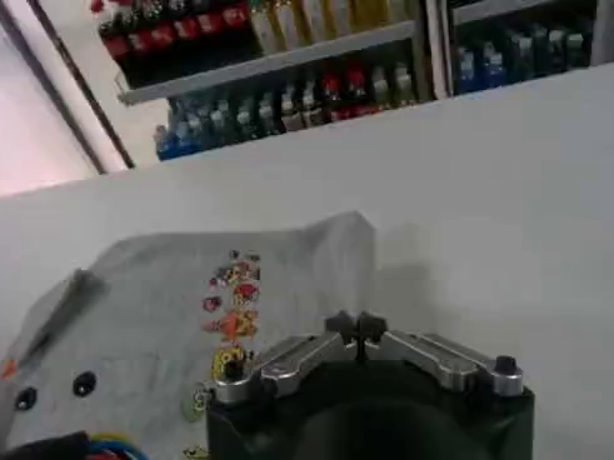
Give the depth of the spot at pixel <612, 213> relative to the camera. (Unit: cm) No need to be exact.
About 27 cm.
How far away does the spot at pixel <427, 283> sit from the point where this was shot, in cm? No need to be exact.
About 27 cm.
Find the difference in distance from the camera, the spot at pixel <63, 336> versus the spot at pixel <593, 251>. (Unit: cm) No need to be exact.
About 7 cm.
What's the depth to the spot at pixel <171, 186>, in cm? No need to be exact.
About 50 cm.
The spot at pixel <63, 336> and the spot at pixel <612, 213>: distance, in cm? No need to be exact.
About 40 cm.
Looking at this photo, would you say the spot at pixel <572, 31> is nearer to the camera than the spot at pixel <523, 248>?
No.
